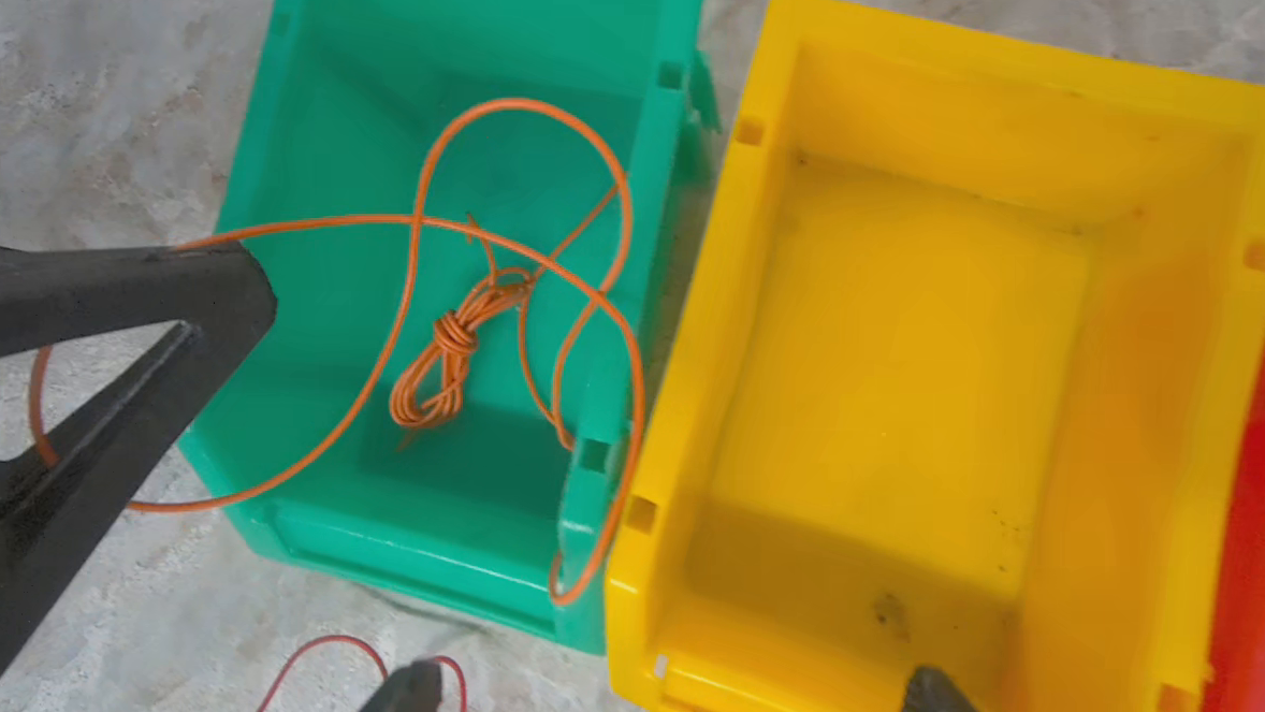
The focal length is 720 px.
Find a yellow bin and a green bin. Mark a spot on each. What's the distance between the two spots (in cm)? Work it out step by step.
Yellow bin: pixel (940, 455), depth ≈ 22.9 cm
Green bin: pixel (431, 17), depth ≈ 23.8 cm
Offset across the image ≈ 21.1 cm
Depth offset = 23.8 - 22.9 = 0.9 cm
Distance = √(offset across the image² + depth offset²) = √(21.1² + 0.9²) = 21.1 cm
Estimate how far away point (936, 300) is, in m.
0.24
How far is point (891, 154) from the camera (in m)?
0.23
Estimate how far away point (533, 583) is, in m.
0.20
